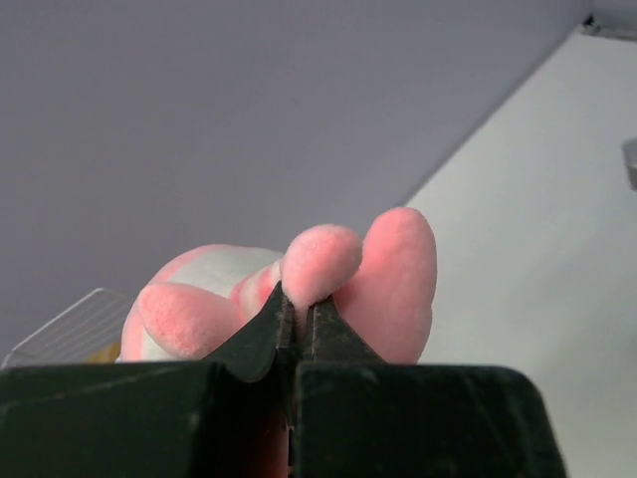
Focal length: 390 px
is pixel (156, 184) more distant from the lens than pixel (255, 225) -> No
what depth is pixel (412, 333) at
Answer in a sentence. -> The camera is separated from pixel (412, 333) by 130 mm.
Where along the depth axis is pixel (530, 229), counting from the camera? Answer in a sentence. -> The picture puts pixel (530, 229) at a depth of 641 mm.
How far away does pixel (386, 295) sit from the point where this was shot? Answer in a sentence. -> The distance between the camera and pixel (386, 295) comes out to 129 mm.
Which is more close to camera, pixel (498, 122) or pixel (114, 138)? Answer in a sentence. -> Weighing pixel (498, 122) against pixel (114, 138) for camera distance, the nearer is pixel (114, 138).
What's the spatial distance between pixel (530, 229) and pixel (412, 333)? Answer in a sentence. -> As the crow flies, pixel (530, 229) to pixel (412, 333) is 603 mm.
